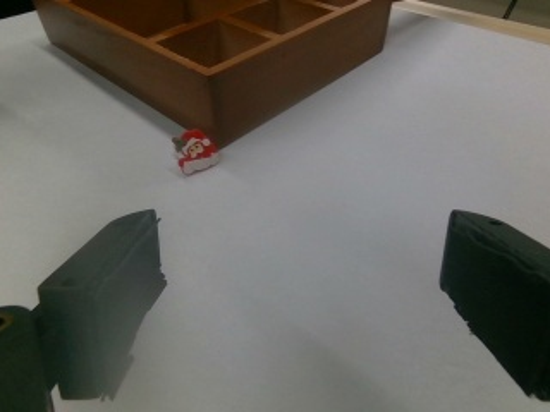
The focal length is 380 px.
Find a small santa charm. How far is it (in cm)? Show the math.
Pixel: (198, 157)
Edges: (189, 130), (201, 168)
Span in the image = sqrt((201 - 189)^2 + (168 - 130)^2) = 40 px
True span ≈ 2.3 cm
Depth = focal length * true span / span in the image = 380 * 2.3 / 40 = 21.8 cm
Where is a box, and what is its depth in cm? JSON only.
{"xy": [200, 71], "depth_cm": 20.5}
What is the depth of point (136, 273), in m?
0.08
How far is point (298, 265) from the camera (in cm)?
17.6
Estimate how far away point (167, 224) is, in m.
0.20
